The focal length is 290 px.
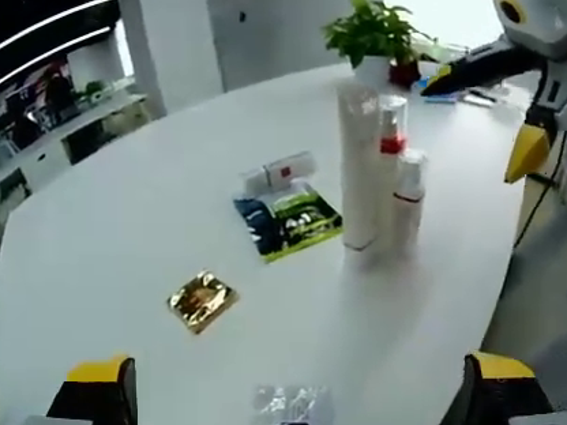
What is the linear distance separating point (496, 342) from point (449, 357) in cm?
5.9

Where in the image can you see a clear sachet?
(290, 422)

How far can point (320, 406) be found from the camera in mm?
189

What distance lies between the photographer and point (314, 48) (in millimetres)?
2546

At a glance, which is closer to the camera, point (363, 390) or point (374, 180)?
point (363, 390)

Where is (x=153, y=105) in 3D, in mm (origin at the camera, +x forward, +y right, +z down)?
(2573, -1308, -1100)

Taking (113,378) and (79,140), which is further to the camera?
(79,140)

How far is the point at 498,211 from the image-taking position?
342 mm

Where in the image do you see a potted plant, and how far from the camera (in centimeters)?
[372,32], 86.6 centimeters

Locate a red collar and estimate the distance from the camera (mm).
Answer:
[389,147], 256 mm

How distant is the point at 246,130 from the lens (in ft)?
2.38

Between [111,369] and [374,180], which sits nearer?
[111,369]

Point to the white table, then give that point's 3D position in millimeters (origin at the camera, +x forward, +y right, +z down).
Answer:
(127, 215), at (469, -282, 1)

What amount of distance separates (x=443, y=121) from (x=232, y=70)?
10.380 ft

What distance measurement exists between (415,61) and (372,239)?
0.96 meters

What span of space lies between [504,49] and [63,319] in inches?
23.63

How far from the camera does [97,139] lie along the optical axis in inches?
99.00

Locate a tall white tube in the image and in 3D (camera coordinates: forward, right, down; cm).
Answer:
(359, 168), at (22.8, 6.1, -3.7)

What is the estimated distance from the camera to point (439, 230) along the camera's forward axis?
12.98 inches

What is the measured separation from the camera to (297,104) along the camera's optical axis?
0.87 meters

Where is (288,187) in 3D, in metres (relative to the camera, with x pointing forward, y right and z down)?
(0.452, 0.008, -0.039)

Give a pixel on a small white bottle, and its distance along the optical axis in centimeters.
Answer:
(410, 191), 25.0 centimeters

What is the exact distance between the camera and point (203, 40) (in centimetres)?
248.4
